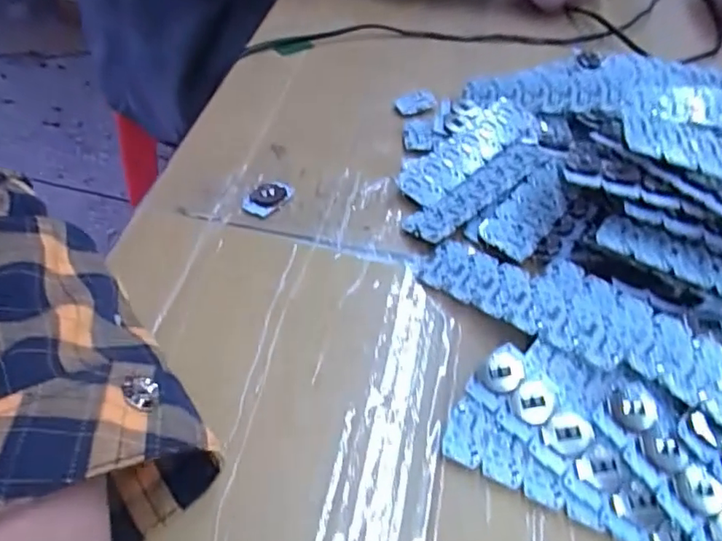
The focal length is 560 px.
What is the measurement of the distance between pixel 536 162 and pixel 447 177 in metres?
0.056

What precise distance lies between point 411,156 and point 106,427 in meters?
0.250

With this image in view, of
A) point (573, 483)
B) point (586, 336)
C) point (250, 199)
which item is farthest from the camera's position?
point (250, 199)

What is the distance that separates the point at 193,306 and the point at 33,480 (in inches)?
7.54

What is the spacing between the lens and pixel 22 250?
22.7cm

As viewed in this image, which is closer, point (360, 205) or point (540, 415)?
point (540, 415)

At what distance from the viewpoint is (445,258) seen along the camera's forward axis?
1.004 feet

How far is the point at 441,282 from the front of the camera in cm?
29.9

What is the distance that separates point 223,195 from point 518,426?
0.680ft

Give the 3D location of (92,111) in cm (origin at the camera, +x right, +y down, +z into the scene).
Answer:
(-73.2, -43.4, 152.6)

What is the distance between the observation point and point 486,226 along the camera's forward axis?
318 mm

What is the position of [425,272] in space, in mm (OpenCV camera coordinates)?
(35, 1, 305)

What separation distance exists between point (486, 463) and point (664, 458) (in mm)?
70

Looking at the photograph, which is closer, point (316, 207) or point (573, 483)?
point (573, 483)

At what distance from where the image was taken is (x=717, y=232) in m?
0.260

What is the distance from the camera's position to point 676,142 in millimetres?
272

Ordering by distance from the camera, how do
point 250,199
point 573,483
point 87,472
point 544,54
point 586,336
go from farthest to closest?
point 544,54 → point 250,199 → point 586,336 → point 573,483 → point 87,472

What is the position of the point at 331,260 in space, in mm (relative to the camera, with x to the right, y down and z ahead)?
(-16, -6, 309)

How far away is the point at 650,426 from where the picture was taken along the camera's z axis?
232 millimetres

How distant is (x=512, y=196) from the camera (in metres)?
0.330

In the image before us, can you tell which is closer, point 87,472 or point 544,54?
point 87,472

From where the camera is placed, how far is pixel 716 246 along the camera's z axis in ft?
0.860

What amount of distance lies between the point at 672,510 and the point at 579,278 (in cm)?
10.9
